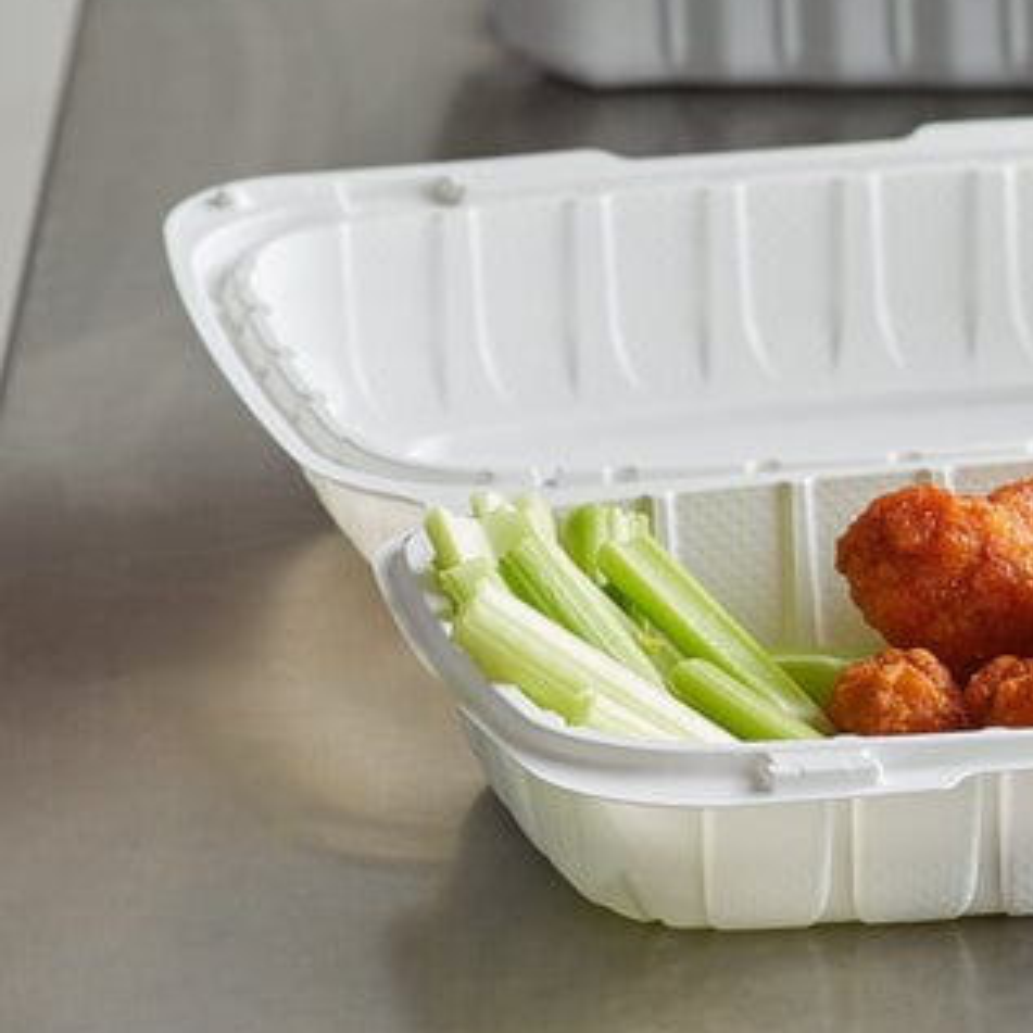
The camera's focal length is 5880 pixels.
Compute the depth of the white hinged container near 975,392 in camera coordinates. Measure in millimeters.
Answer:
Somewhere near 1089 mm.
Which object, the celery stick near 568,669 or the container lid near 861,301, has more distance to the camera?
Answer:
The container lid is deeper.
